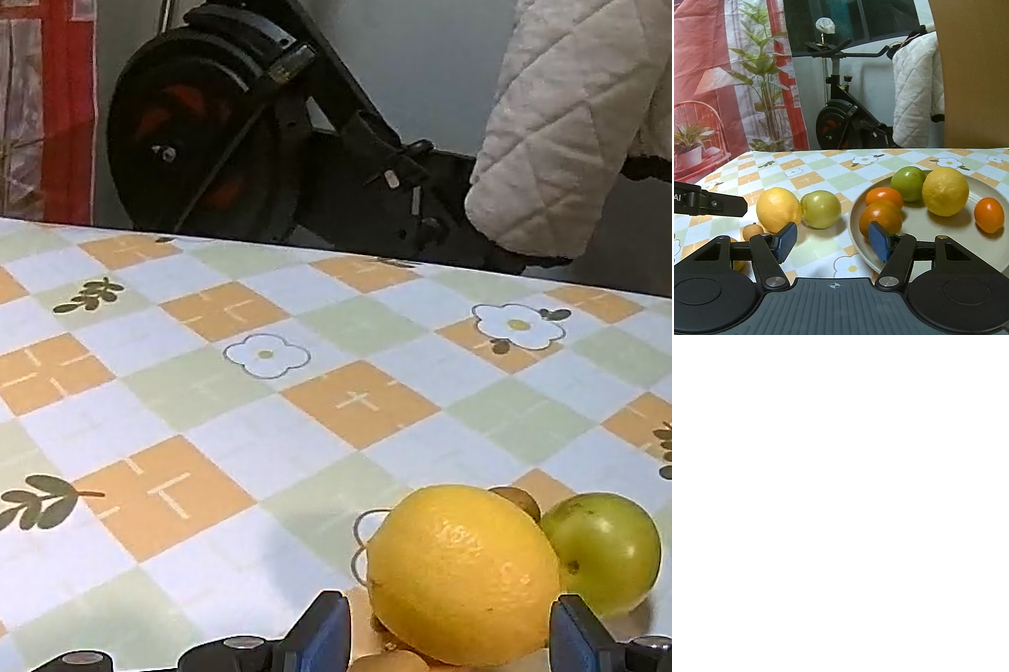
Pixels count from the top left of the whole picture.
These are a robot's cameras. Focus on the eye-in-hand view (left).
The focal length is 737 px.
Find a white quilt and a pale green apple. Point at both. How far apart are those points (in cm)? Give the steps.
White quilt: at (611, 67), depth ≈ 71.3 cm
Pale green apple: at (606, 547), depth ≈ 24.1 cm
Gap across the image ≈ 45.8 cm
Depth gap = 71.3 - 24.1 = 47.2 cm
Distance = √(gap across the image² + depth gap²) = √(45.8² + 47.2²) = 65.8 cm
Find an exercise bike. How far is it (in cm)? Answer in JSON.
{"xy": [258, 98], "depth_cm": 106.1}
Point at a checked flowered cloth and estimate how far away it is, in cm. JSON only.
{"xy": [90, 401], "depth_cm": 31.0}
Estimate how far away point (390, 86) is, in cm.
129.9
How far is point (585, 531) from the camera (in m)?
0.24
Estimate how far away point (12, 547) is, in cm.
23.7
